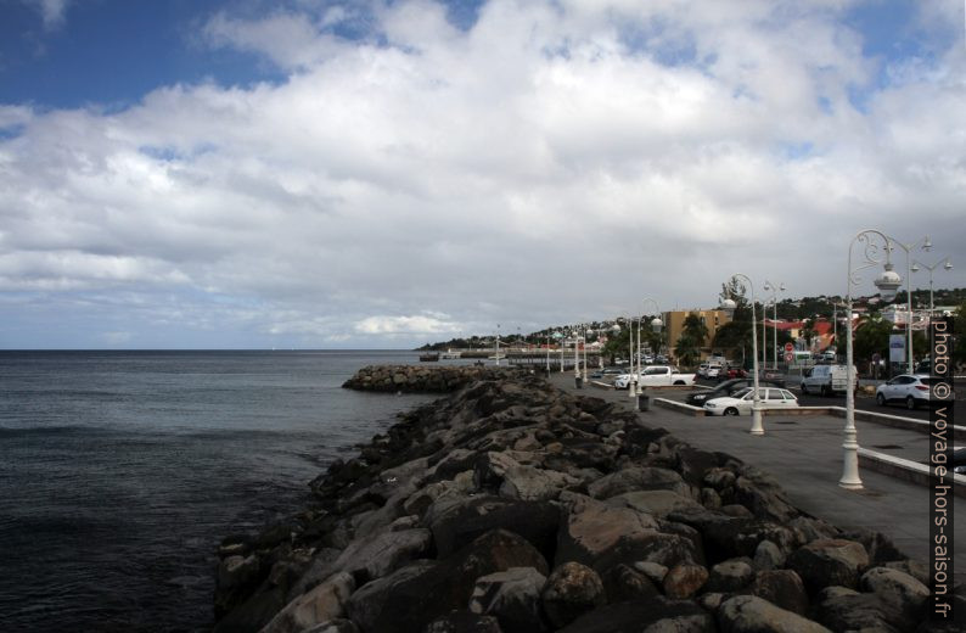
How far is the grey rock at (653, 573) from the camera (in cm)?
658.2
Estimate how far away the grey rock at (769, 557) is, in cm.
700.0
